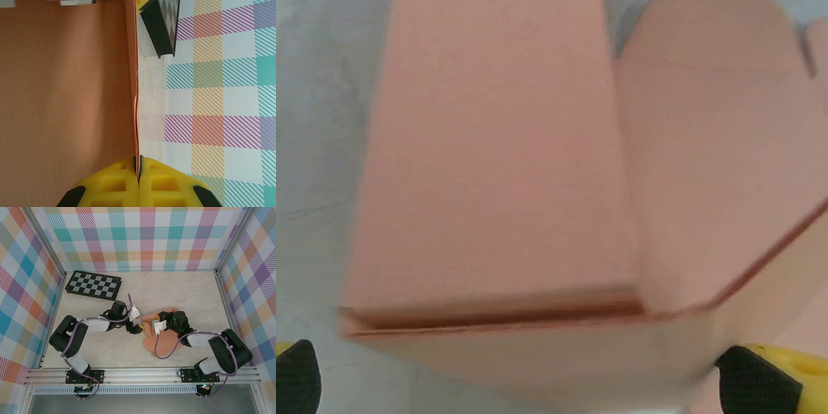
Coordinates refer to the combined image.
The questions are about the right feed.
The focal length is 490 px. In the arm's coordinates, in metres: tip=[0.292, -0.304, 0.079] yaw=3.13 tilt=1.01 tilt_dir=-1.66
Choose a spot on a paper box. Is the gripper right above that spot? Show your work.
Paper box: at (498, 134)
Where the gripper would land: (520, 370)
Offset right in the picture ~ -0.007 m
Offset up in the picture ~ 0.026 m
Picture right, in the arm's axes = (cos(yaw), sin(yaw)) = (cos(3.13), sin(3.13)) = (-1.000, 0.012)
Picture up, in the arm's axes = (-sin(yaw), cos(yaw)) = (-0.012, -1.000)
Move = offset right * picture right + offset up * picture up = -0.007 * (-1.000, 0.012) + 0.026 * (-0.012, -1.000) = (0.007, -0.026) m
Target = tip + move = (0.292, -0.304) + (0.007, -0.026) = (0.299, -0.330) m
Length of the move = sqrt(0.007**2 + (-0.026)**2) = 0.027 m
Lined up (within 0.02 m)? 0.027 >= 0.02, so no
